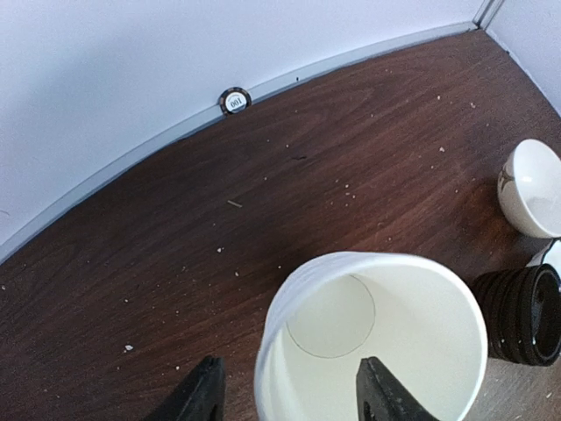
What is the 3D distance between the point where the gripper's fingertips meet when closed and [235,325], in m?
0.179

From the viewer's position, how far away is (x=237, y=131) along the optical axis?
1.042ft

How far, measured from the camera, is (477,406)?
0.232 metres

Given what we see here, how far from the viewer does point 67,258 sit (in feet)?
0.885

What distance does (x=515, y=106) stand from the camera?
13.91 inches

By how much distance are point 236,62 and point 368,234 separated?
23.7 centimetres

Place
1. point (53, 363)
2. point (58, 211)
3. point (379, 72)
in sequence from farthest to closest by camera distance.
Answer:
point (379, 72) > point (58, 211) > point (53, 363)

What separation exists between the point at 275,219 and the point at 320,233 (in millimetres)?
46

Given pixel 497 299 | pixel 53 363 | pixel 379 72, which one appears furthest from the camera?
pixel 379 72

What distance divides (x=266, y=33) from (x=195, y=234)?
23.0cm

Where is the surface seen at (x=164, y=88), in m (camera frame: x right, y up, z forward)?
(-0.131, 0.138, 0.272)

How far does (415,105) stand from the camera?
337 mm

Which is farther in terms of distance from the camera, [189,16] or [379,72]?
[379,72]

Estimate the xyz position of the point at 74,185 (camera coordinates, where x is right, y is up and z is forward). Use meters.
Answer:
(-0.265, 0.042, 0.299)

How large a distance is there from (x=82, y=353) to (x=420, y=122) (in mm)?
475

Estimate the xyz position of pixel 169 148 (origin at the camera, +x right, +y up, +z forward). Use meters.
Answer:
(-0.135, 0.080, 0.310)

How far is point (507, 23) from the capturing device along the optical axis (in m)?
0.396

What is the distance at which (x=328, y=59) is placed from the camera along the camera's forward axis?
36.5cm

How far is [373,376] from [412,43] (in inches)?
18.66

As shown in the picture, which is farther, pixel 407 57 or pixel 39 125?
pixel 407 57

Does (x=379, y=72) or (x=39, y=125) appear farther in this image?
(x=379, y=72)

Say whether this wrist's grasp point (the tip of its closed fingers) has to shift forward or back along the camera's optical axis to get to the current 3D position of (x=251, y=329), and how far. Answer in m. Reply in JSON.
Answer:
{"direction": "forward", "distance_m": 0.165}

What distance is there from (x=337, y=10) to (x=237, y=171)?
233mm

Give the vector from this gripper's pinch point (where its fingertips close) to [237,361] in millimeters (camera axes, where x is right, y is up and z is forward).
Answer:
(-48, -79, 155)

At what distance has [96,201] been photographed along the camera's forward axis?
290 millimetres

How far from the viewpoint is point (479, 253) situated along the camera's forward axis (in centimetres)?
28.3

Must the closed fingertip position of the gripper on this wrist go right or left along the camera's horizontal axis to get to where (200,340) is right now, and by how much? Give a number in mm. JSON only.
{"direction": "left", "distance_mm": 84}
